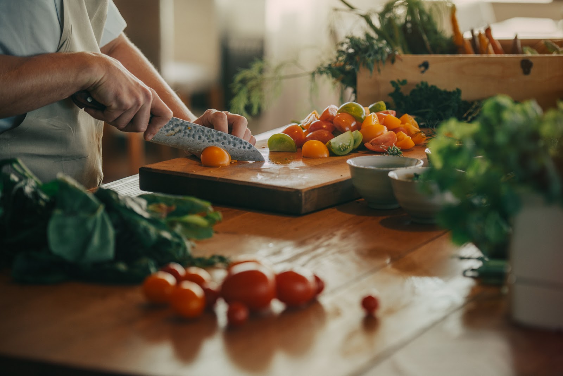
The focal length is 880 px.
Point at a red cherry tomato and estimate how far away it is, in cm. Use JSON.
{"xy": [249, 285], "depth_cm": 91.4}
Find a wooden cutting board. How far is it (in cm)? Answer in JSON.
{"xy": [260, 180], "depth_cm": 129.0}
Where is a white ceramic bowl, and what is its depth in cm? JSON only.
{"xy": [378, 178], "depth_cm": 122.6}
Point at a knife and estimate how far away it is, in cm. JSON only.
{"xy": [187, 134], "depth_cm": 141.3}
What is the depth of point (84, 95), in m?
1.33
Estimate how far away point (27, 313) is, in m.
0.92
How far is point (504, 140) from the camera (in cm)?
85.2
